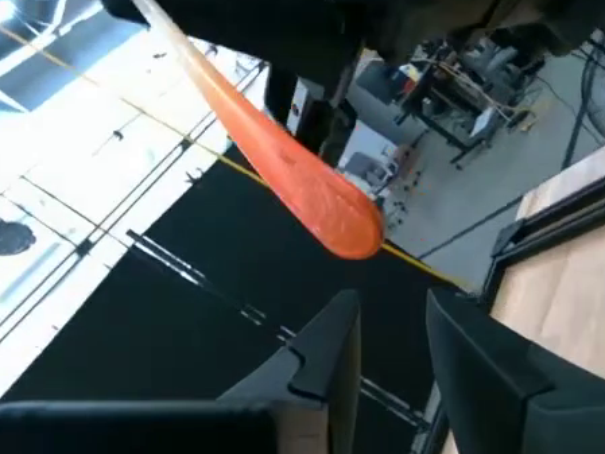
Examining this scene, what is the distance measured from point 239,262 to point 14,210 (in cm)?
205.7

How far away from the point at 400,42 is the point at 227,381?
2091 millimetres

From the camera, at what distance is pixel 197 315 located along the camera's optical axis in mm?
2135

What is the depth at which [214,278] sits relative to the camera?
7.284 ft

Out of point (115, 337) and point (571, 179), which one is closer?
point (571, 179)

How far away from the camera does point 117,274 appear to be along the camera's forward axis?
2114 millimetres

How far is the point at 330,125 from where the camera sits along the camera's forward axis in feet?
0.691

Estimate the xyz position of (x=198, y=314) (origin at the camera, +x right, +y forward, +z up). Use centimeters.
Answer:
(-48.7, 213.6, -41.6)

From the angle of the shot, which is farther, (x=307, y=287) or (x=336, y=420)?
(x=307, y=287)

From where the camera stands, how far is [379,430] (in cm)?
215.3

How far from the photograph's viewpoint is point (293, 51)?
15.9cm

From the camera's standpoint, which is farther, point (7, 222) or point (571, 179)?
point (7, 222)

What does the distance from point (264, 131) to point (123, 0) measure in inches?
2.64

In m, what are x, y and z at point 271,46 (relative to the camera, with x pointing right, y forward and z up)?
(-0.011, 0.155, 0.063)

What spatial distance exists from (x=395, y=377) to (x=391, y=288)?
1.613 feet

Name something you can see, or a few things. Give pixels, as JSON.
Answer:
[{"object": "orange handle", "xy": [305, 182]}]

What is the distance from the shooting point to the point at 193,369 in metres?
2.044

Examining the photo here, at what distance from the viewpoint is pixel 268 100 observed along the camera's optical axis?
23.8cm
